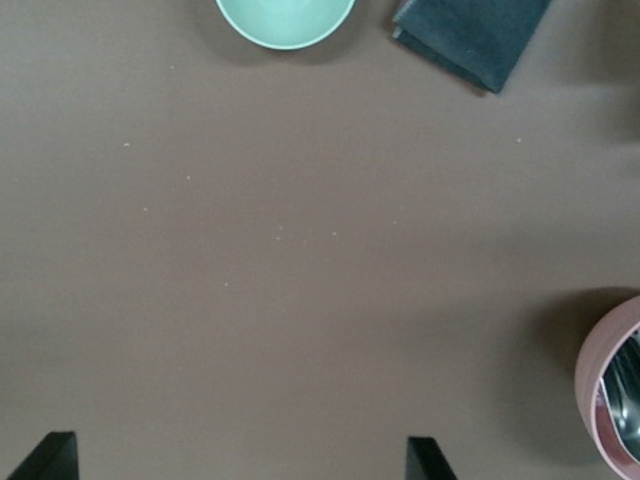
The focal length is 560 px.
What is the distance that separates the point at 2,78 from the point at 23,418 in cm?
34.8

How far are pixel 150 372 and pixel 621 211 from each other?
0.500 m

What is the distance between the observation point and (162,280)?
0.547m

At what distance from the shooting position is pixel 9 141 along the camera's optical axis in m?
0.507

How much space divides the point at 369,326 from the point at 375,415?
0.332 feet

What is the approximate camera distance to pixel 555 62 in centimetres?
53.0

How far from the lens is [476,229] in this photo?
1.835 feet

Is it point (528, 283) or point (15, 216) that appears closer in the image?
point (15, 216)

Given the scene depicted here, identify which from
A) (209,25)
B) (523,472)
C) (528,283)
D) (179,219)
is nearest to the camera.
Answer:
(209,25)

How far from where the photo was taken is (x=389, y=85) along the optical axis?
0.524m

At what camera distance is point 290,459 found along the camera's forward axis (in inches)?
23.58

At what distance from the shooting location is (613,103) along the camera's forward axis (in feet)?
1.779

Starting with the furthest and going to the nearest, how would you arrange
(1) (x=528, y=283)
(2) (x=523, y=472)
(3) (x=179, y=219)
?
(2) (x=523, y=472) → (1) (x=528, y=283) → (3) (x=179, y=219)

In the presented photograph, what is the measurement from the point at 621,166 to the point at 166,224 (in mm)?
445

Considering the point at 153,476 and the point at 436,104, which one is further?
the point at 153,476

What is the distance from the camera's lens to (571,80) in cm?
53.5

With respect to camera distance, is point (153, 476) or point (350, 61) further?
point (153, 476)

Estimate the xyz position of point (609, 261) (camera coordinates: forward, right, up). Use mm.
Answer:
(576, 289, -22)

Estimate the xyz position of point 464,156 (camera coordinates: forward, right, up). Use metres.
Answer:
(0.543, 0.137, 0.080)

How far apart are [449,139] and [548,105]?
0.320ft

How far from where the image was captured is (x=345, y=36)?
511 millimetres

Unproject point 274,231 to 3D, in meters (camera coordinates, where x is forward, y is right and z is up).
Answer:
(0.545, -0.045, 0.008)

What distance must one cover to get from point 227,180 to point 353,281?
160mm
